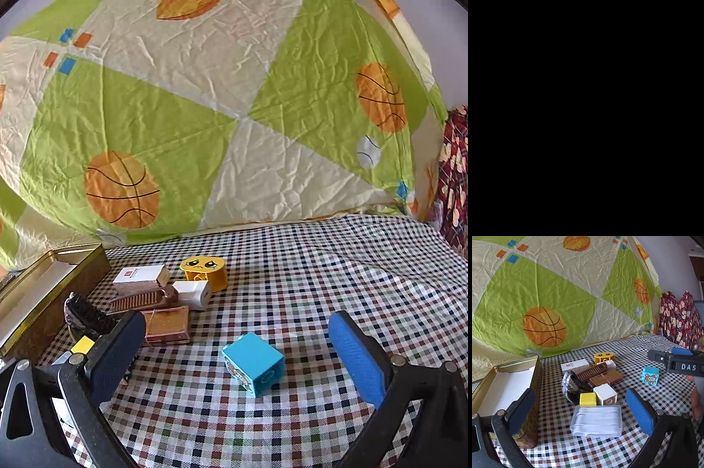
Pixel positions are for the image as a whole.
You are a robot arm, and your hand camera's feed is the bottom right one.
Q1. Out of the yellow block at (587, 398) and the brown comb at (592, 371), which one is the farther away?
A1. the brown comb

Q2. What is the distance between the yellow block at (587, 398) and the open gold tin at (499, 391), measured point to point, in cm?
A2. approximately 27.2 cm

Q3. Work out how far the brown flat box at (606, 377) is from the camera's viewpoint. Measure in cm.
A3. approximately 25.3 cm

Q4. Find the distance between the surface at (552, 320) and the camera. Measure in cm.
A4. approximately 36.6 cm

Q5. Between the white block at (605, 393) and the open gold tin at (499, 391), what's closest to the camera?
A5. the white block

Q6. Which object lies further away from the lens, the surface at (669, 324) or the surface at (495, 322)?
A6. the surface at (669, 324)

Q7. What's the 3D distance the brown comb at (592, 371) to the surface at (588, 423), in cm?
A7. approximately 14.3 cm

